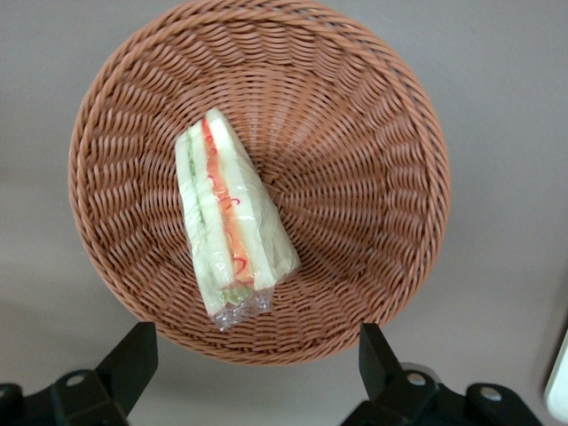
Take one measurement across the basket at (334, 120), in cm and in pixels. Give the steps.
Physical span: about 28.6 cm
Edges: (69, 182), (448, 182)
Span in pixels = 448 - 69 = 379 px
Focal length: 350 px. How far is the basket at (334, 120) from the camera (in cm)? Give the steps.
Depth = focal length * physical span / span in pixels = 350 * 28.6 / 379 = 26.4 cm
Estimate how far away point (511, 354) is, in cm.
35.8
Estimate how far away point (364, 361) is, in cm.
13.6
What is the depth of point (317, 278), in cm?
32.6
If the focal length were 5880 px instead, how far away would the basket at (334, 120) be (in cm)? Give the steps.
Depth = focal length * physical span / span in pixels = 5880 * 28.6 / 379 = 443.7 cm
